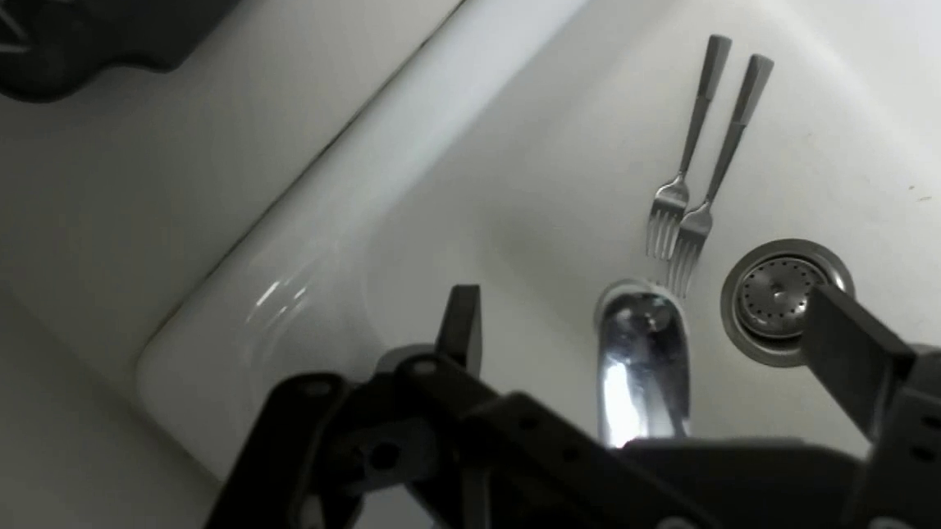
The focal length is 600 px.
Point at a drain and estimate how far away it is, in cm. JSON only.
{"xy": [789, 265], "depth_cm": 51.8}
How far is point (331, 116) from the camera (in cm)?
32.9
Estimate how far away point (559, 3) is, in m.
0.311
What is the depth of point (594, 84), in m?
0.491
